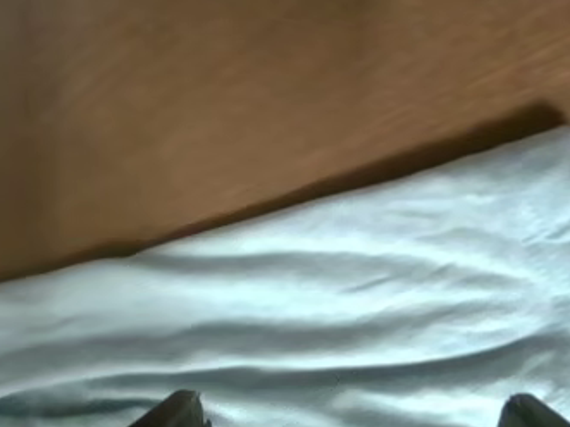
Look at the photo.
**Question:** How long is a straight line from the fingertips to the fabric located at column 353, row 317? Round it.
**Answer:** Around 14 cm.

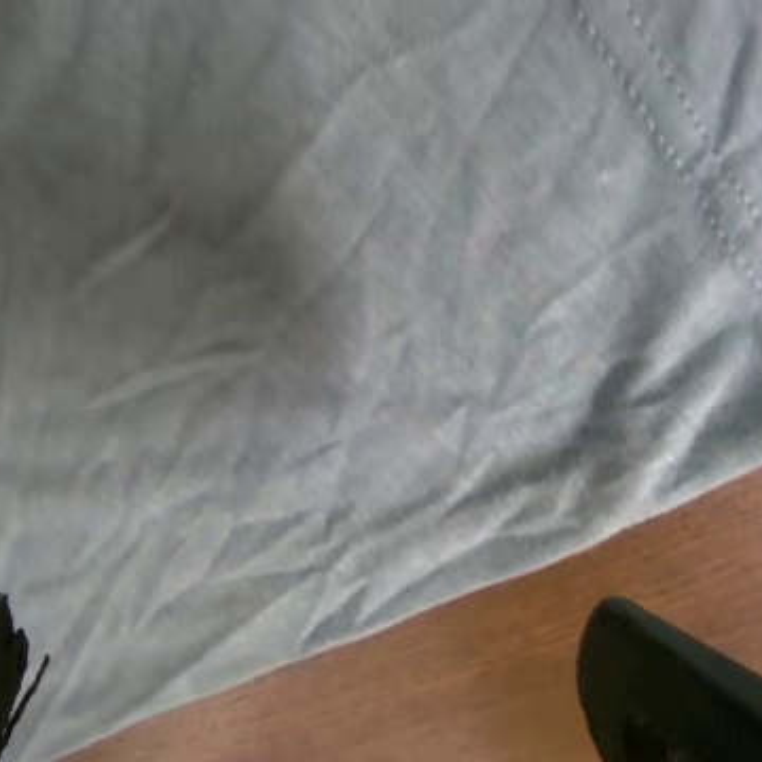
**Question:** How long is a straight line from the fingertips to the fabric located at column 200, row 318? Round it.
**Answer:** Around 8 cm.

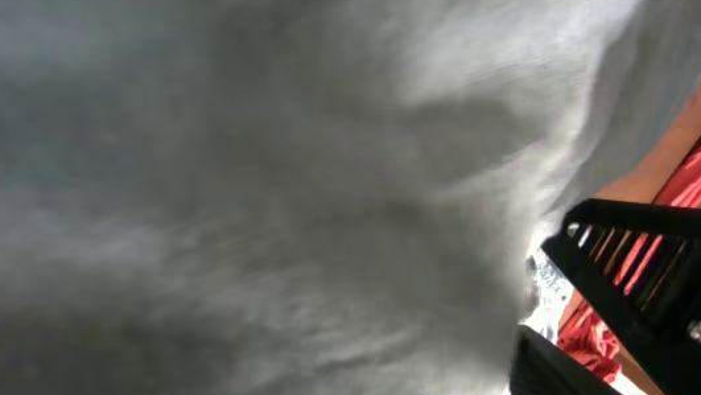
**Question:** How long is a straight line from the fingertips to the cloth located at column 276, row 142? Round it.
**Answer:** Around 5 cm.

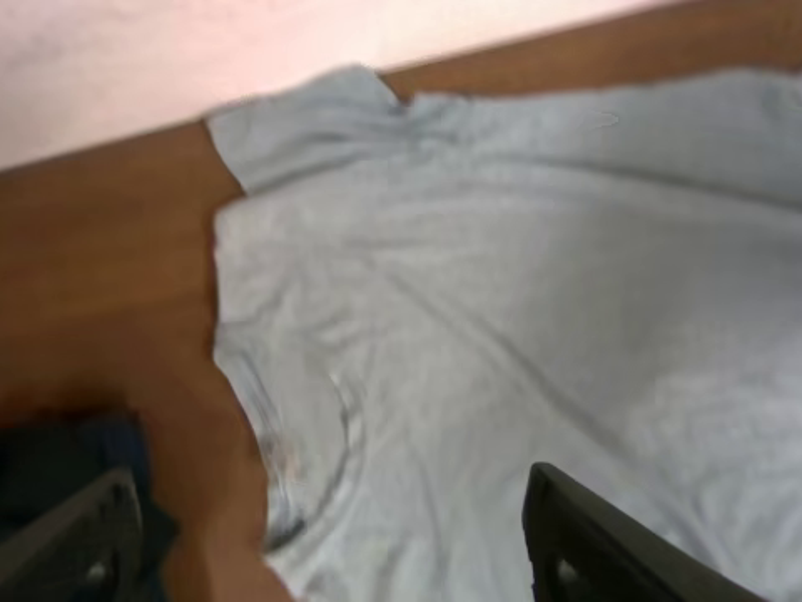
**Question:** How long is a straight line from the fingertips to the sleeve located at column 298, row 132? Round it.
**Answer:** Around 41 cm.

